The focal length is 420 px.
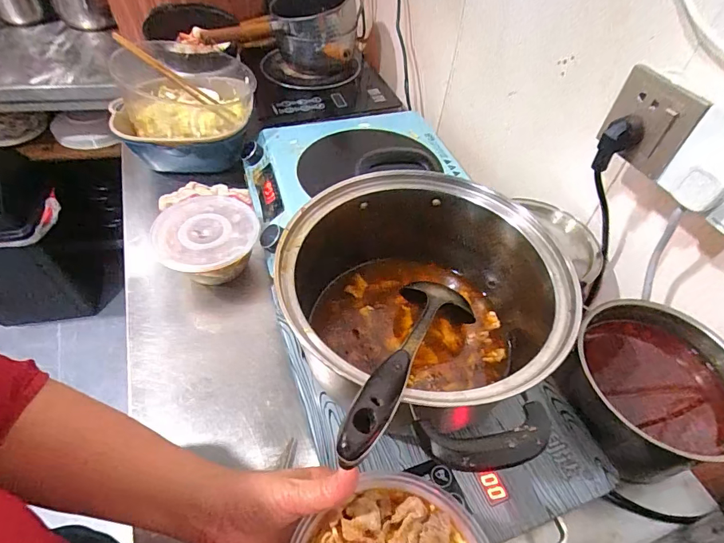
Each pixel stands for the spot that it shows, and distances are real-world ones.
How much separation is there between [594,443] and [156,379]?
53.0 centimetres

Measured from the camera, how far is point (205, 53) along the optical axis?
0.89 metres

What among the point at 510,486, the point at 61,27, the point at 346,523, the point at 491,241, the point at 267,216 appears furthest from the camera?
the point at 61,27

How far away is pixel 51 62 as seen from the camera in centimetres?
117.6

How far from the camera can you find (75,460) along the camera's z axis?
0.30 meters

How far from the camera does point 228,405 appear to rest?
53.0cm

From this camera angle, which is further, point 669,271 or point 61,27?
point 61,27

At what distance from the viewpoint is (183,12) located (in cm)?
101.9

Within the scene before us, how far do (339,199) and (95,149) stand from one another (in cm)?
118.7

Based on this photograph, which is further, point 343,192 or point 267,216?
point 267,216

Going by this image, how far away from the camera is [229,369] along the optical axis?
0.56 meters

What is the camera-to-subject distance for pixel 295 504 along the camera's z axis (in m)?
0.30

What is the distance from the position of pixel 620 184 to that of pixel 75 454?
2.134 feet

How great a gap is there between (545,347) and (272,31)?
94.7cm

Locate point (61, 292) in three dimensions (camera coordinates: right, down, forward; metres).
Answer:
(-1.093, 0.076, 1.525)

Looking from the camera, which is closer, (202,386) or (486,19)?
(202,386)

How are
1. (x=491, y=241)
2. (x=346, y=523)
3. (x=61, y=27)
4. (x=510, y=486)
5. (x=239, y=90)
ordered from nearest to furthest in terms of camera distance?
1. (x=346, y=523)
2. (x=510, y=486)
3. (x=491, y=241)
4. (x=239, y=90)
5. (x=61, y=27)

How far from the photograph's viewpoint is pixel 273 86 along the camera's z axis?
1.02m

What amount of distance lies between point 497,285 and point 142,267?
0.54 meters

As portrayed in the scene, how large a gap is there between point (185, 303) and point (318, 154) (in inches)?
13.70

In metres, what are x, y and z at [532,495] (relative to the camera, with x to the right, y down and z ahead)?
(0.169, 0.222, 0.415)

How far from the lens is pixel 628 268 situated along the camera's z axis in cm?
59.0

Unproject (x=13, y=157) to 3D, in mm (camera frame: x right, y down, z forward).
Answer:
(-1108, -363, 1333)
